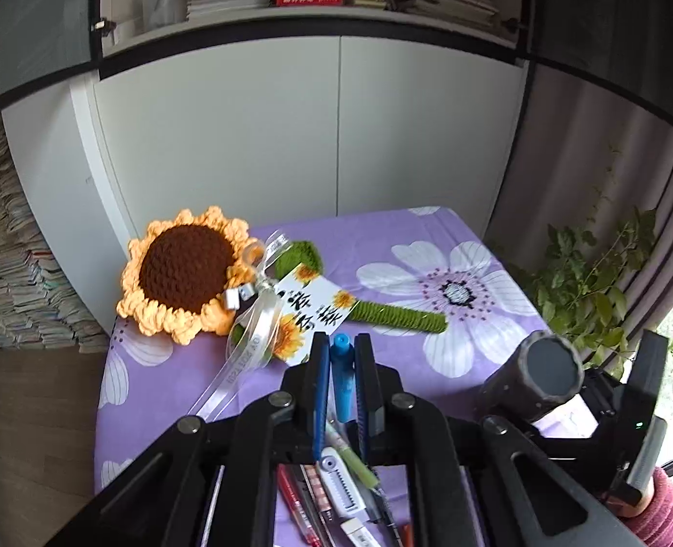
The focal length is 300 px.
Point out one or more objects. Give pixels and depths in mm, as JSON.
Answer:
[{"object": "blue pen", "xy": [343, 379], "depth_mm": 123}, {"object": "loose stationery", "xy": [344, 494], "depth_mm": 198}, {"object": "crochet sunflower", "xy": [184, 275], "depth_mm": 307}, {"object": "pot", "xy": [539, 377], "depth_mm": 190}]

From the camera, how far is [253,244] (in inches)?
14.05

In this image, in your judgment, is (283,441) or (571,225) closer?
(283,441)

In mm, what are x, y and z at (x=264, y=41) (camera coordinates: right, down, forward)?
(-140, -434, 424)

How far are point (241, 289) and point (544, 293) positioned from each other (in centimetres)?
56.5

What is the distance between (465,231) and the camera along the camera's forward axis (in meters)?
0.486

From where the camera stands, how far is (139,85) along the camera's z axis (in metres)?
0.401

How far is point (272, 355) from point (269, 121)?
0.473 meters

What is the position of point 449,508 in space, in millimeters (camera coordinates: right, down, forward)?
(22, 47, 42)

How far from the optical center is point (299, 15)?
41.2 cm

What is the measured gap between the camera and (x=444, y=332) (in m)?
0.339

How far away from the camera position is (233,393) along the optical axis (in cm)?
27.8

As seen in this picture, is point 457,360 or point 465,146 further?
point 465,146

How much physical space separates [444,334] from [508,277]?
16.3 cm

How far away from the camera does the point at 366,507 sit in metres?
0.195

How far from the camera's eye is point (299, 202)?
701mm

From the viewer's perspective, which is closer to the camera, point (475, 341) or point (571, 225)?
point (475, 341)

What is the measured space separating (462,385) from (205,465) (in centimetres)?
29.1
